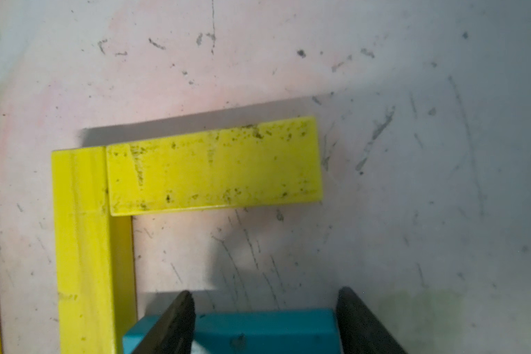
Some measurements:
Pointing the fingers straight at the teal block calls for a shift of 0.1 inches to the right and 0.3 inches down.
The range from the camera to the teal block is 3.5 inches.
